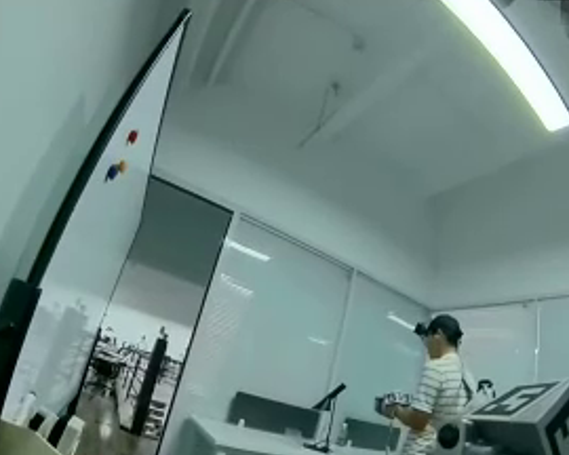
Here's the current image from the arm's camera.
Compared with the surface at x=199, y=13, the surface at x=508, y=173 is farther from the lens by 1.02 metres.
From where the picture was taken, the surface at x=475, y=51 is about 2.10 metres away.
Given the surface at x=532, y=344 and the surface at x=234, y=422, the farther one from the lens is the surface at x=532, y=344.
The distance between the lens and the surface at x=226, y=110 is 2.67 metres.
The surface at x=329, y=60 has a depth from the camera of 2.45 metres.
The straight-line distance between the surface at x=508, y=173 and the surface at x=234, y=422 is 3.38 metres.
